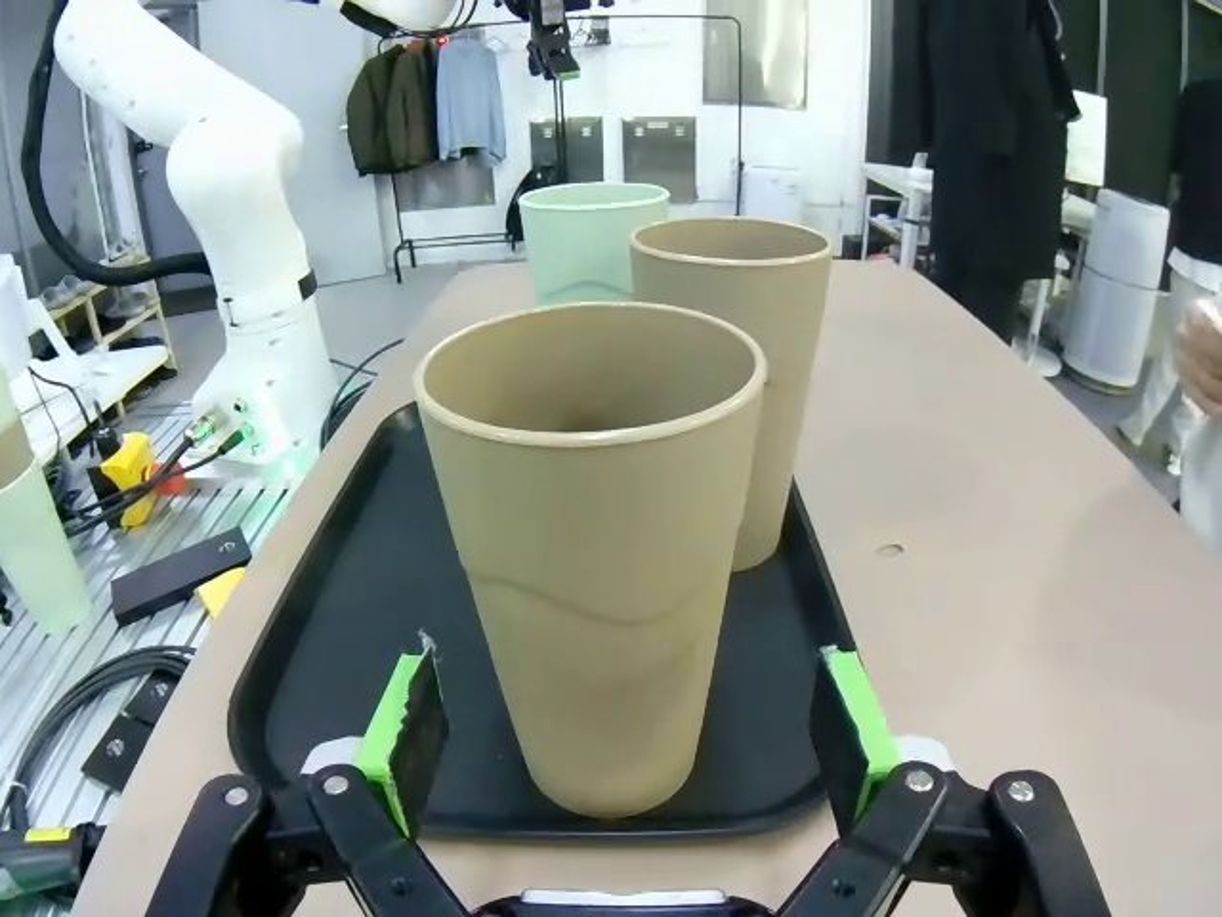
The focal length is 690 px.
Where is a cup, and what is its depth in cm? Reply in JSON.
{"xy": [569, 524], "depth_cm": 14.4}
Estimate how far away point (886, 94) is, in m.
3.459
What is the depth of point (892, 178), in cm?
283.0
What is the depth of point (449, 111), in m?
3.302
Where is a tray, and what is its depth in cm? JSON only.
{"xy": [379, 577], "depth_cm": 33.9}
